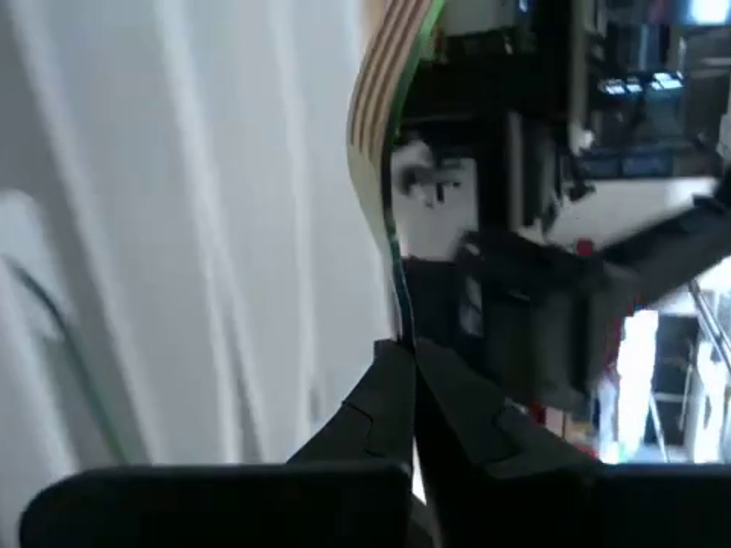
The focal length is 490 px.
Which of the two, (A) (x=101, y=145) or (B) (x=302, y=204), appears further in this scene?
(B) (x=302, y=204)

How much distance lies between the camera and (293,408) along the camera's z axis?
266 millimetres

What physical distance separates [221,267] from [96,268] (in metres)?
0.061

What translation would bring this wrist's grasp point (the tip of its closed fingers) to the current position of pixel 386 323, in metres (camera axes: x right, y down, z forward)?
(0.004, 0.014, 0.234)

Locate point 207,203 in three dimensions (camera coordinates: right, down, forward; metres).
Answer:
(-0.064, -0.028, 0.198)

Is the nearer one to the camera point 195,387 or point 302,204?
point 195,387

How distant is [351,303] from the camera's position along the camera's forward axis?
0.313 meters

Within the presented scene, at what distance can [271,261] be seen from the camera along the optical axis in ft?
0.800

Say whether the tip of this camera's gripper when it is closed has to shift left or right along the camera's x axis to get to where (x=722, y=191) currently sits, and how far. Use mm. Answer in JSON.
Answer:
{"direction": "right", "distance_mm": 238}

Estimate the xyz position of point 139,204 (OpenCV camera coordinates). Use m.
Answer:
(-0.077, -0.023, 0.166)

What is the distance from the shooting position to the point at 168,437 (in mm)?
183

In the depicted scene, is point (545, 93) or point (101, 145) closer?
point (101, 145)

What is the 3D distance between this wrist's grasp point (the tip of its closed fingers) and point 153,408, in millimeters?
112

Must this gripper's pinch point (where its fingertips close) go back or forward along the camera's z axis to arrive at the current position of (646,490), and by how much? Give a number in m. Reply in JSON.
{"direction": "back", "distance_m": 0.075}

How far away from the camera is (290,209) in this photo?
25.5 centimetres

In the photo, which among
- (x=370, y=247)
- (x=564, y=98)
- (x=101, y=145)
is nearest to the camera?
(x=101, y=145)

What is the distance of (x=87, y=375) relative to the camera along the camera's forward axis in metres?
0.150

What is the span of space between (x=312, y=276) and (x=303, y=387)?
6.3 centimetres

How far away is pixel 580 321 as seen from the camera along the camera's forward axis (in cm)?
25.4

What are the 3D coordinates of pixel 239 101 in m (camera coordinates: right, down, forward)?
(-0.054, -0.074, 0.211)

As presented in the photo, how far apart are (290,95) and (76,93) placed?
0.386 ft

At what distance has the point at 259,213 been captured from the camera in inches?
9.12

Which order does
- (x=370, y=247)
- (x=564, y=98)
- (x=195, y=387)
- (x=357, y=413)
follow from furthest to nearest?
1. (x=564, y=98)
2. (x=370, y=247)
3. (x=195, y=387)
4. (x=357, y=413)

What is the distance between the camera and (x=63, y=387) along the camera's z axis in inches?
5.54

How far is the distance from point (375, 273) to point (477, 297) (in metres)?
0.076

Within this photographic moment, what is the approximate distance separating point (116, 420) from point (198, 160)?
99 millimetres
